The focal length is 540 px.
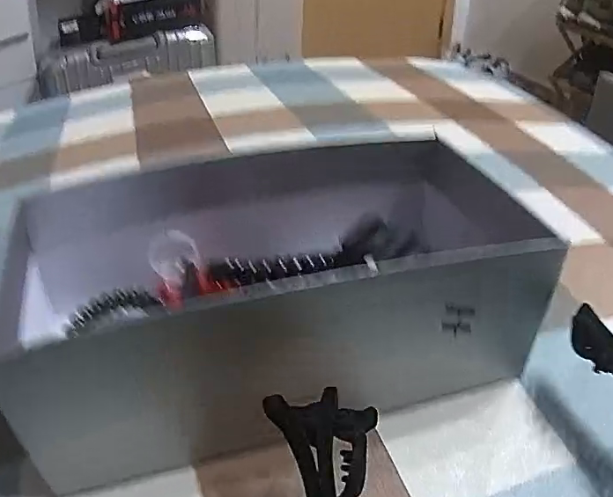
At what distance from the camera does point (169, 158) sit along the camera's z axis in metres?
0.37

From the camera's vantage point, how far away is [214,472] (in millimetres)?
163

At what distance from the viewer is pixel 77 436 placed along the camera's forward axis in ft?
0.47

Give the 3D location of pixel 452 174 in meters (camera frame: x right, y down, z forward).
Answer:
(0.062, -0.034, 0.230)

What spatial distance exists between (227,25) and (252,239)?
5.011ft

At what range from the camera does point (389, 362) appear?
16.7 cm

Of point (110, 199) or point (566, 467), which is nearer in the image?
point (566, 467)

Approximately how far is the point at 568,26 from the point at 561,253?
67.94 inches

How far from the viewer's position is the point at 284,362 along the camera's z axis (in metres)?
0.15

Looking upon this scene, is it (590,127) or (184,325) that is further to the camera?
(590,127)

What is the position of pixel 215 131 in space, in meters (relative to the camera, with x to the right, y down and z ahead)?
(-0.070, -0.094, 0.414)

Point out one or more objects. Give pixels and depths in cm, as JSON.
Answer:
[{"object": "black hair clip", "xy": [328, 472], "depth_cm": 11.9}, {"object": "open grey box", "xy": [306, 367], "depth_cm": 15.6}]

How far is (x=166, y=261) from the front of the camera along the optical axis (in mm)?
231

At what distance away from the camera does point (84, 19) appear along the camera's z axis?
54.23 inches

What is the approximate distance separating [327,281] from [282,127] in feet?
0.97

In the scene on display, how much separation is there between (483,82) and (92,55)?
1.08 meters

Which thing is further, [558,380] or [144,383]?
[558,380]

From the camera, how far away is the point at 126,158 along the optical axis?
379 mm
